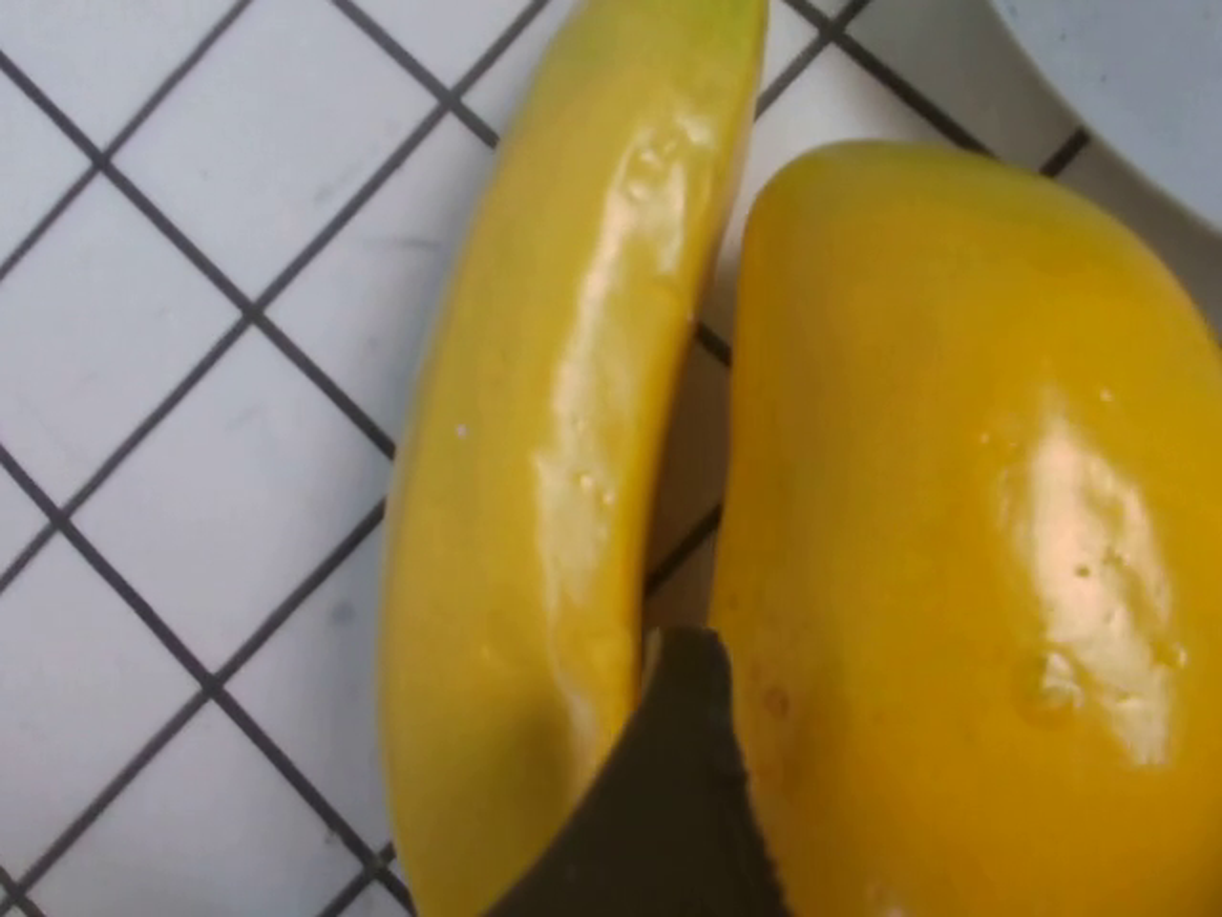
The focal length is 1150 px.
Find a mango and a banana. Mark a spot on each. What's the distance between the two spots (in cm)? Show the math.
Mango: pixel (955, 575), depth ≈ 10.6 cm
Banana: pixel (545, 480), depth ≈ 14.2 cm
Offset in the image plane ≈ 4.0 cm
Depth offset = 14.2 - 10.6 = 3.6 cm
Straight-line distance = √(offset in the image plane² + depth offset²) = √(4.0² + 3.6²) = 5.4 cm
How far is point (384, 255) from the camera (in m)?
0.191
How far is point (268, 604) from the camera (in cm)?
19.0
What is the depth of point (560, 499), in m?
0.142
